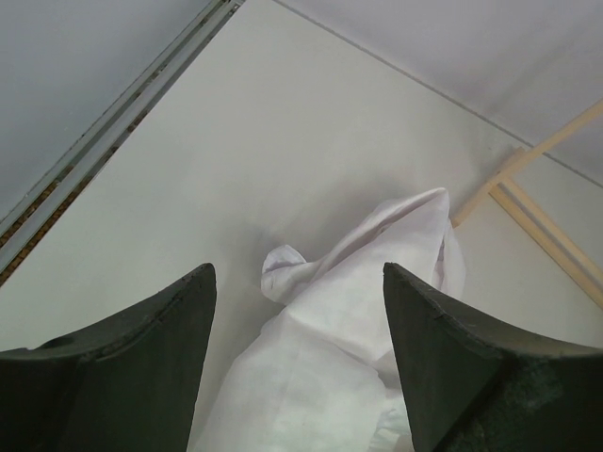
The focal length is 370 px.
the camera and the spot at [423, 250] more than 56 cm apart? Return a boolean.
False
Am I right that the spot at [379, 331] is closer to the camera than the spot at [487, 363], or not? Return a boolean.
False
distance the spot at [430, 110] and the spot at [366, 120]
(in centimeters) Digits only.
15.1
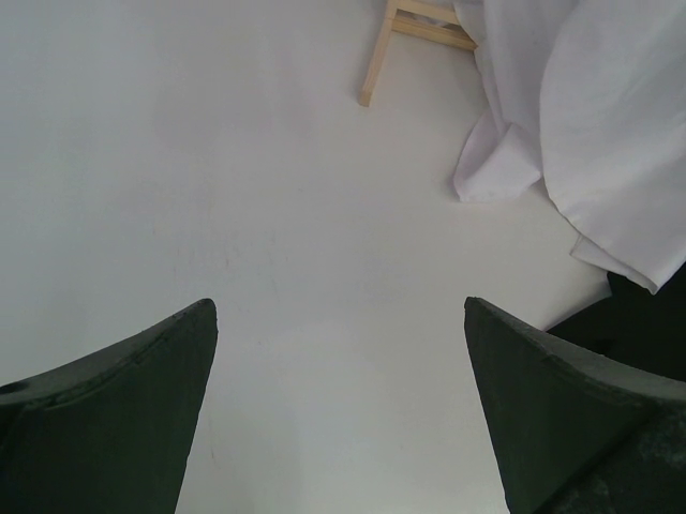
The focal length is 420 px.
the camera and the spot at [642, 290] more than 53 cm apart? Return a boolean.
False
Am I right that the spot at [326, 422] is closer to the camera than the spot at [191, 26], or not? Return a boolean.
True
distance the spot at [326, 422] and the spot at [449, 223]
(in centimeters) Digits only.
23.0
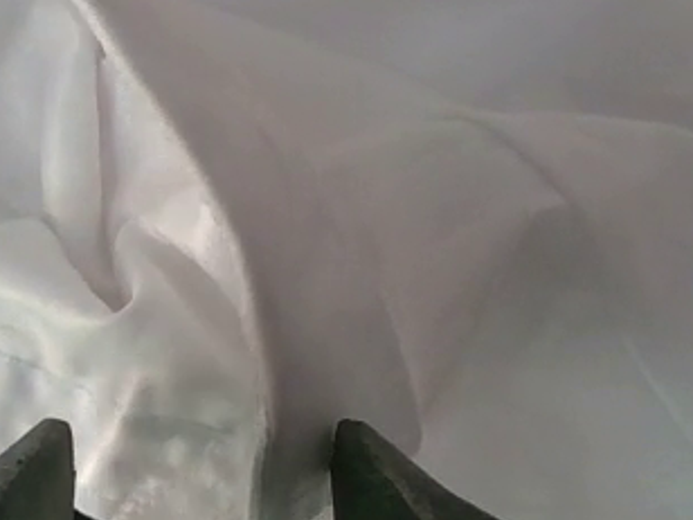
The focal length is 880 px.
the camera and the spot at [30, 401] more than 10 cm apart? Return a boolean.
True
Am I right that the spot at [325, 455] is closer to the camera than the spot at [190, 489], or not? Return a boolean.
True
distance the spot at [138, 332] and the spot at [48, 284]
(in centimeters) Digits only.
2.7
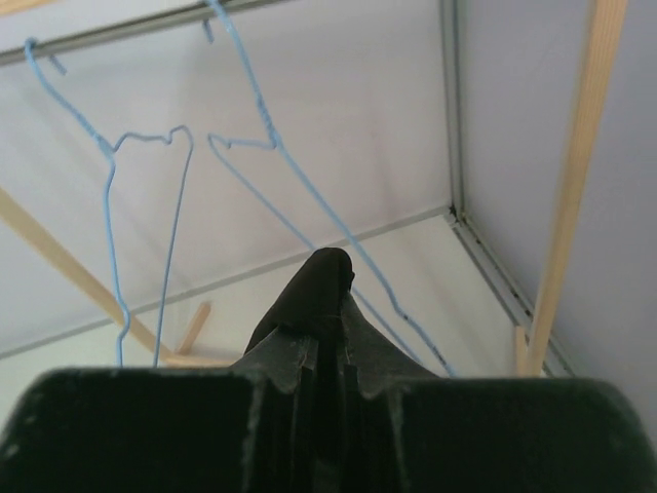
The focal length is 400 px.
the camera and the spot at [485, 24] more than 90 cm apart? Return a boolean.
False
Am I right that the spot at [244, 25] is closer to the camera than the spot at [214, 346], or not? Return a boolean.
True
distance the spot at [41, 338] and the spot at [214, 346]
(in centimeters) Digits only.
46.0
